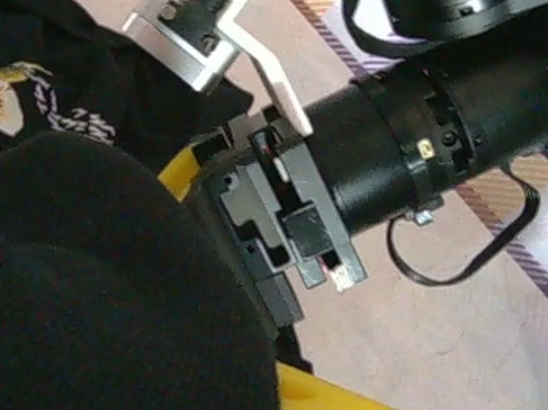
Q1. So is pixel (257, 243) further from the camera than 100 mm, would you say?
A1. Yep.

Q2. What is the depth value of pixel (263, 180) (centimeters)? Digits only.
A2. 20.4

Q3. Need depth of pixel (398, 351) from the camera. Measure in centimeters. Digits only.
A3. 46.0

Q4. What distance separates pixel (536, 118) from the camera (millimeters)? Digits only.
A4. 230

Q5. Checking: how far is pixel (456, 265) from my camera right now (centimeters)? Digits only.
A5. 59.5

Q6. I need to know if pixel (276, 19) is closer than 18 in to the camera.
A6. Nope.

